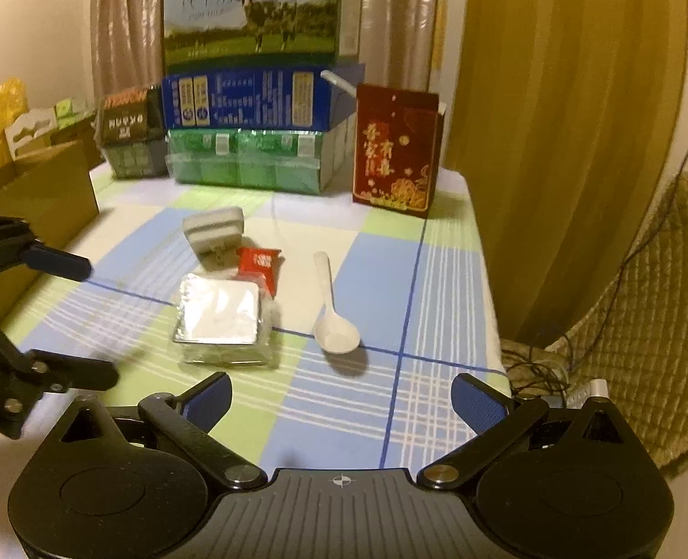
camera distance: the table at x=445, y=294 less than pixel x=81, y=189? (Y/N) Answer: Y.
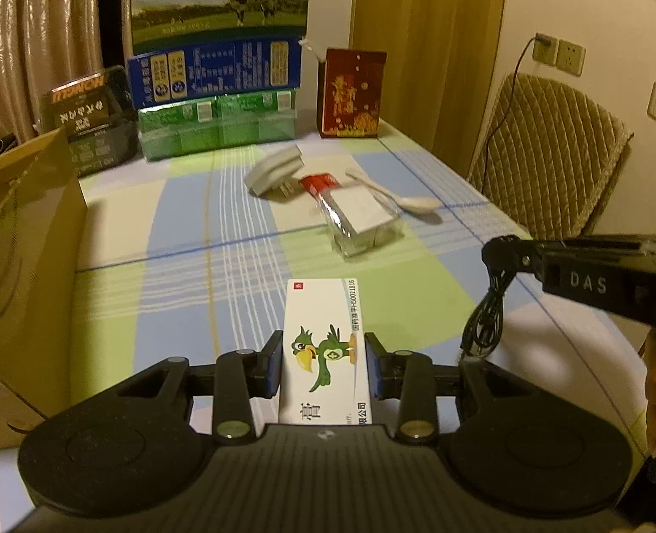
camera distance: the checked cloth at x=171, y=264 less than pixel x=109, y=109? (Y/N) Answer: Y.
